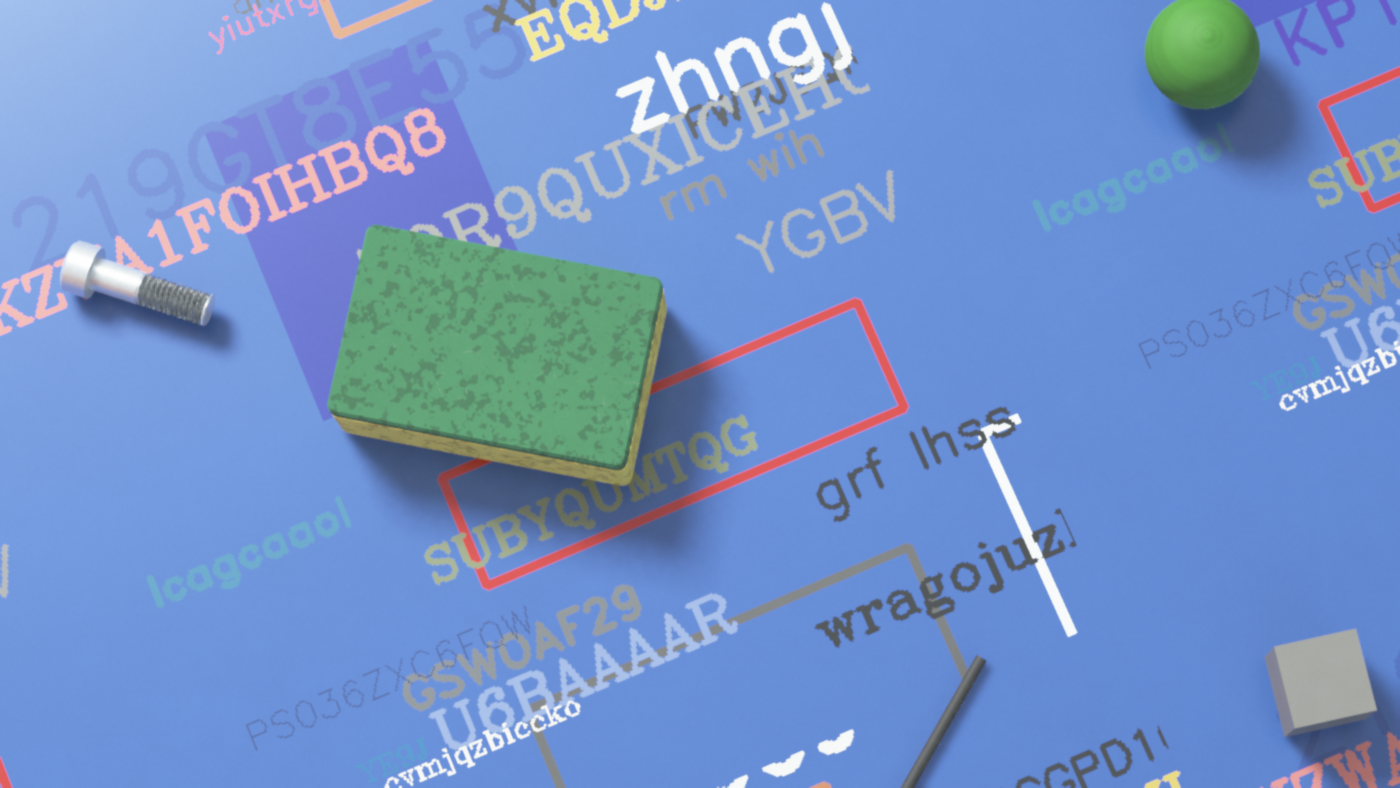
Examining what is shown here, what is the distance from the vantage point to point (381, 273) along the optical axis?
1.25 metres

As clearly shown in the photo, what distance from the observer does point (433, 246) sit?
4.098 ft

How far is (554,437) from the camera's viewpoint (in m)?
1.23

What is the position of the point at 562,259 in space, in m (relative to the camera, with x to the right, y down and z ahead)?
(-0.048, -0.047, 1.285)

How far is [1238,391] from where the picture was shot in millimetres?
1267

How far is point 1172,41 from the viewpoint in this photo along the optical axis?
1.25m

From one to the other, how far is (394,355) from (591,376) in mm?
67

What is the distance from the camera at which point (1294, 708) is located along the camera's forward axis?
47.90 inches

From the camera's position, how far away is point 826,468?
4.155 feet

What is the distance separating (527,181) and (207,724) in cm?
22.0

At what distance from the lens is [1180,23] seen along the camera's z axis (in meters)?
1.25

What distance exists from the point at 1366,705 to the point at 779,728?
0.20m

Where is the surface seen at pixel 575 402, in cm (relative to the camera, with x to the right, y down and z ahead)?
(-4.2, 0.3, 123.7)

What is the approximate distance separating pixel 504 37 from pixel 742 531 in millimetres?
197
